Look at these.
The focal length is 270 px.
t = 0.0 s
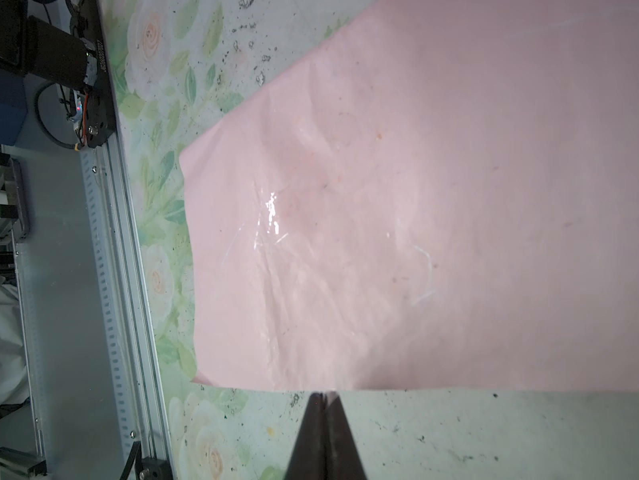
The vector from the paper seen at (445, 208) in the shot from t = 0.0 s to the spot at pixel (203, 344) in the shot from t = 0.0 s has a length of 143 mm.
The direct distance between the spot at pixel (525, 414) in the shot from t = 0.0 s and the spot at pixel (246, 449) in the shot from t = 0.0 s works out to 234 mm.
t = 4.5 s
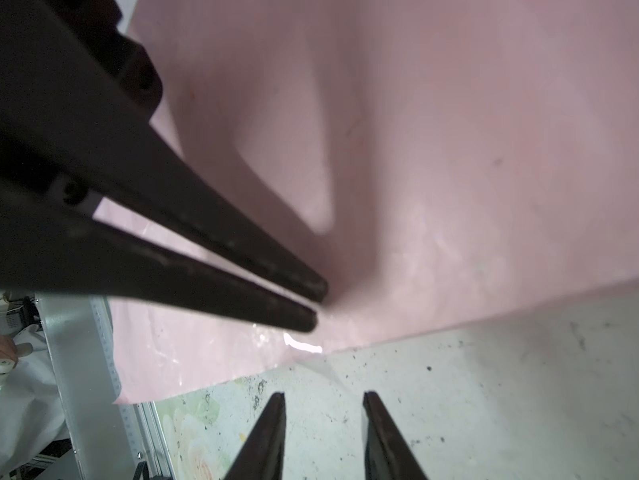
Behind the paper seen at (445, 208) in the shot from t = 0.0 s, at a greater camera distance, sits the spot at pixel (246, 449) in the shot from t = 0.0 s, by 158 mm.
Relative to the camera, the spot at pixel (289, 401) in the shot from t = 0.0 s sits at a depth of 222 mm.
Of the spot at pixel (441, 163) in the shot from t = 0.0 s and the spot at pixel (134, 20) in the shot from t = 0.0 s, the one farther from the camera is the spot at pixel (134, 20) in the shot from t = 0.0 s.
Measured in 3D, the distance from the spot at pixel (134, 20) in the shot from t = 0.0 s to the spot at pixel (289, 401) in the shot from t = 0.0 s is 451 mm.
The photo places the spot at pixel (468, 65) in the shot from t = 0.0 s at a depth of 87 mm.
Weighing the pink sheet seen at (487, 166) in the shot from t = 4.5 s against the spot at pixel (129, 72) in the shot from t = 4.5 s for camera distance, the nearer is the pink sheet seen at (487, 166) in the shot from t = 4.5 s.
